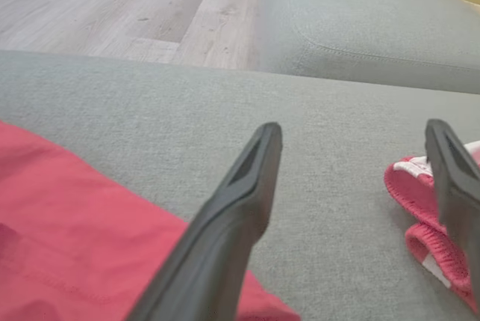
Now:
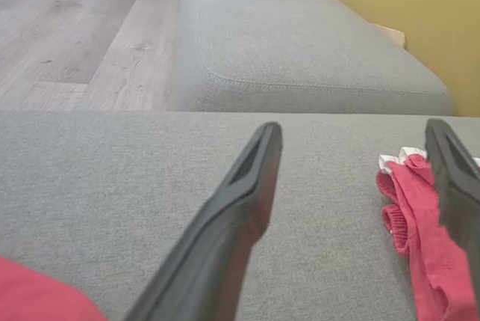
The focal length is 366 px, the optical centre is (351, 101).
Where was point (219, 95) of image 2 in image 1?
[314, 61]
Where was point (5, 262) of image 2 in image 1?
[154, 207]
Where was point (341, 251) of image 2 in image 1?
hidden
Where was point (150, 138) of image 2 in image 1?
[266, 98]
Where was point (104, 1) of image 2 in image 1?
out of view
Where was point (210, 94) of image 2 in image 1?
[304, 60]
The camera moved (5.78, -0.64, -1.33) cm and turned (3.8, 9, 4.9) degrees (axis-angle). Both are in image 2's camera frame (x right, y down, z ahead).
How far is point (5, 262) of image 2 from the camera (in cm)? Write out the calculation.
Same point in image 1: (154, 207)
Lens distortion: too large to triangulate
Depth by eye ≈ 19.7 cm
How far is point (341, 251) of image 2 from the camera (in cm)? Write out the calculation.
Same point in image 1: hidden, so can't triangulate
Depth by eye ≈ 26.9 cm
